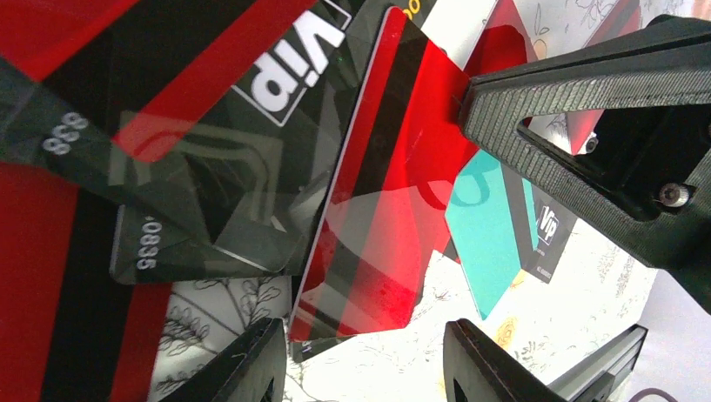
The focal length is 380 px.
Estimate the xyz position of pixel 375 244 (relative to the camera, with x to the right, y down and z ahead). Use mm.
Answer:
(6, 13, 110)

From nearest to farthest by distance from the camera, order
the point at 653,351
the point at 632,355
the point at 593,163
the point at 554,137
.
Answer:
1. the point at 593,163
2. the point at 554,137
3. the point at 632,355
4. the point at 653,351

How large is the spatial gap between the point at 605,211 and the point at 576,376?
1.020ft

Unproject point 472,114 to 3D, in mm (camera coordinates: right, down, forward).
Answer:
(34, -25, 111)

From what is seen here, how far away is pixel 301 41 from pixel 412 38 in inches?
1.35

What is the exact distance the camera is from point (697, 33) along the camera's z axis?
0.343 ft

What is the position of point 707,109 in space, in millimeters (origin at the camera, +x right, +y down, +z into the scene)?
(94, -25, 99)

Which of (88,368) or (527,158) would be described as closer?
(88,368)

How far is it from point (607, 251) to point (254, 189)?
0.324 metres

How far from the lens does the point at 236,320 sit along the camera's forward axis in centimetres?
8.9

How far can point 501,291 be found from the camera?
18.2 centimetres

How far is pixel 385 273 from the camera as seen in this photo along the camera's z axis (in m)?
0.117

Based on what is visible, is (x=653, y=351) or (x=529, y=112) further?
(x=653, y=351)

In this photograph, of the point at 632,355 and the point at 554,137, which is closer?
the point at 554,137

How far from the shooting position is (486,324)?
185 millimetres

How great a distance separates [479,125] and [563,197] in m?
0.035

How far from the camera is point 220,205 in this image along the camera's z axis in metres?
0.075

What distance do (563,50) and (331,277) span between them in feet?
0.466

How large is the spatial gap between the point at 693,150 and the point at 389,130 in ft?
0.276

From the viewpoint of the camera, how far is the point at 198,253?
7.5cm

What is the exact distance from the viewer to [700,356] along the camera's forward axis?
1.740ft

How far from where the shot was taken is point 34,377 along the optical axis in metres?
0.063

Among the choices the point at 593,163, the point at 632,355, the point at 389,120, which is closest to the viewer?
the point at 389,120
